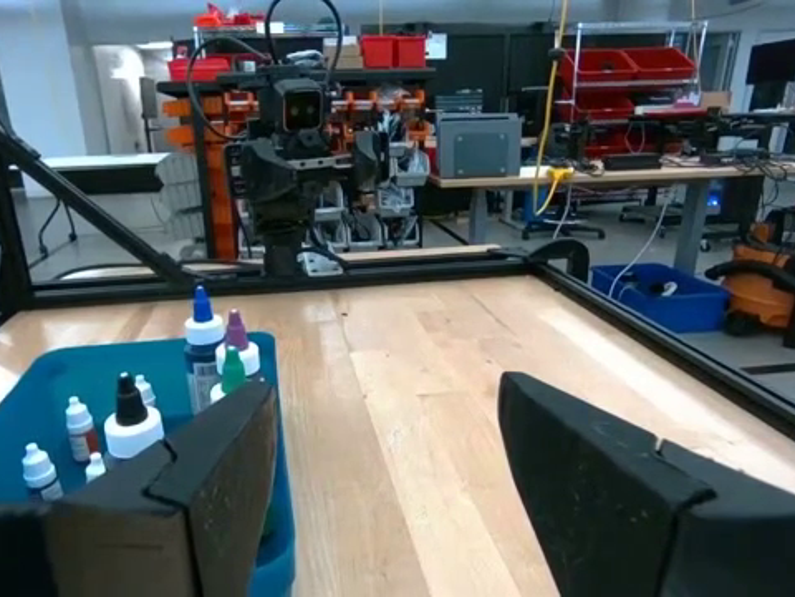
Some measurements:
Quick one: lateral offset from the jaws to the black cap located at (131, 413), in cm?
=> Roughly 11.2 cm to the left.
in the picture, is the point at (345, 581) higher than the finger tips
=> No.
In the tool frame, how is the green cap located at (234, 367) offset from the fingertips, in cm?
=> Using the gripper's own axes, the move from the fingertips to the green cap located at (234, 367) is 6.7 cm to the left, 8.1 cm down and 16.5 cm forward.
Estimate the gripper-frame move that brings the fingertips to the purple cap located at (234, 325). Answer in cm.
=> You'd move 7.6 cm to the left, 7.7 cm down and 21.5 cm forward.
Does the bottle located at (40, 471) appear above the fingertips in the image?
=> No.
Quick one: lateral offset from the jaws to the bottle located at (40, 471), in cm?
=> Roughly 19.5 cm to the left.
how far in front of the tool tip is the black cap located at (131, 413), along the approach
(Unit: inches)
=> About 5.1 in along the axis.
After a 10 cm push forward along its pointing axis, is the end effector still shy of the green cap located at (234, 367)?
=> yes
